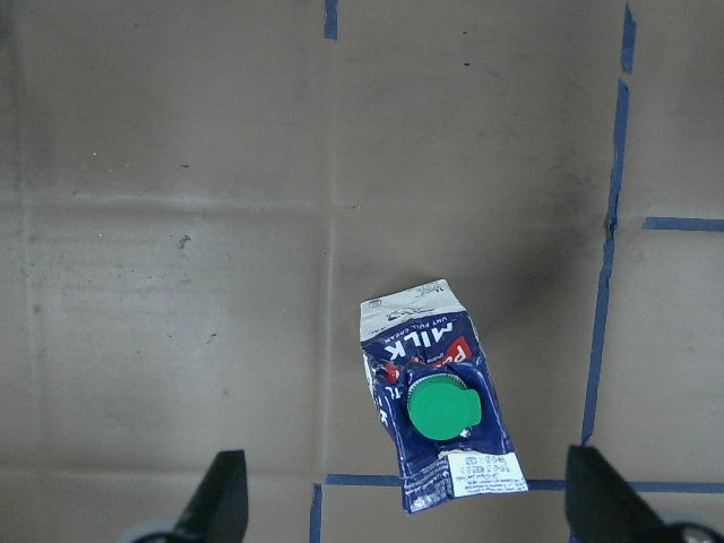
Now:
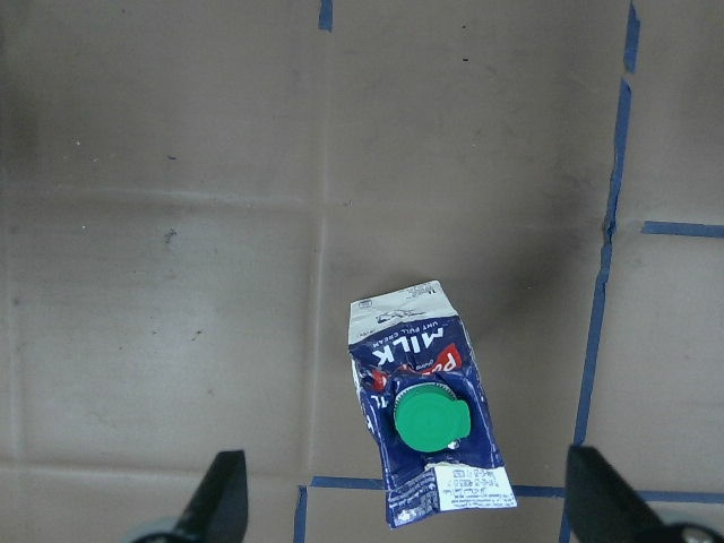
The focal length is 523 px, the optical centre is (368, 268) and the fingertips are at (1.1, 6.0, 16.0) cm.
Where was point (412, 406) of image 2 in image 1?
[425, 396]
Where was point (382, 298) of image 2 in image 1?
[392, 297]
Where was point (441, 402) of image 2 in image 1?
[453, 391]
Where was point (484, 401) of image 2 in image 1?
[494, 392]
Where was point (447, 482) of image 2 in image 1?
[460, 469]
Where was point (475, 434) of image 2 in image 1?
[486, 422]
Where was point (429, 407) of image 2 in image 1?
[441, 397]
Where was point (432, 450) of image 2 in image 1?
[445, 438]
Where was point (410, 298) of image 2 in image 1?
[418, 296]
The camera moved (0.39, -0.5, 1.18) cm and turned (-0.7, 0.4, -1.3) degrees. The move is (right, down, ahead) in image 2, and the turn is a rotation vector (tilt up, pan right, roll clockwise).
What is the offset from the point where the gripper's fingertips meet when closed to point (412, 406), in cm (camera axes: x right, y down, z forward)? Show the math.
Match in image 1: (425, 396)
Lens distortion: small
Corrected for the turn = (425, 396) rotated by (0.7, -0.4, 1.3) degrees = (418, 390)
Shift in y = 390 - 406 = -16 px
Pixels from centre = 390 - 268 = 122 px
Depth = (focal length × move down - pixels from centre × move ahead) / shift = (523 × (-0.5) - 122 × 1.18) / (-16) = (-261.5 - 143.96) / (-16) = -405.46 / (-16) = 25.3 cm
Right of the camera = (x - centre x) × depth / focal length = (412 - 368) × 25.3 / 523 = 2.1 cm
Down from the camera = (y - centre y) × depth / focal length = (406 - 268) × 25.3 / 523 = 6.7 cm
Offset = (right, down, depth) - fingertips = (2.1, 6.7, 25.3) - (1.1, 6.0, 16.0) = (1.0, 0.7, 9.3) cm
Would closing now pinch that exact spot? no
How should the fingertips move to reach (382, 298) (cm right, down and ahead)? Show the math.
Match in image 1: (392, 297)
Lens distortion: small
Corrected for the turn = (392, 297) rotated by (0.7, -0.4, 1.3) degrees = (388, 291)
Shift in y = 291 - 298 = -7 px, too small to triangulate
Depth by eye ≈ 42.3 cm
Right of the camera = (x - centre x) × depth / focal length = (382 - 368) × 42.3 / 523 = 1.1 cm
Down from the camera = (y - centre y) × depth / focal length = (298 - 268) × 42.3 / 523 = 2.4 cm
Offset = (right, down, depth) - fingertips = (1.1, 2.4, 42.3) - (1.1, 6.0, 16.0) = (0.0, -3.6, 26.3) cm
Would closing now pinch that exact spot? no
